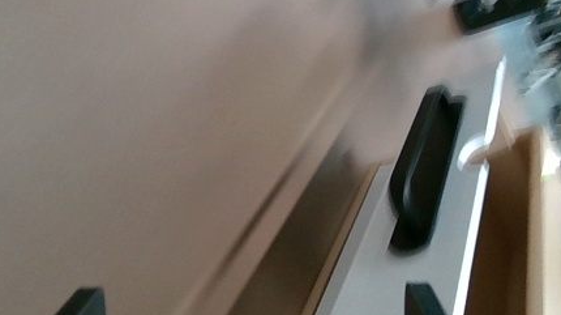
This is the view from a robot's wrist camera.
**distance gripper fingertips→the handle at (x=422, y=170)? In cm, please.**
About 21.8 cm.

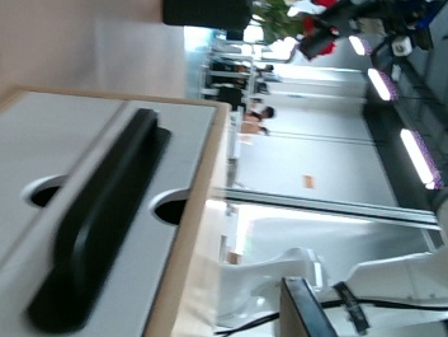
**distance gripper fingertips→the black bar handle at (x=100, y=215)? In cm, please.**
About 9.8 cm.

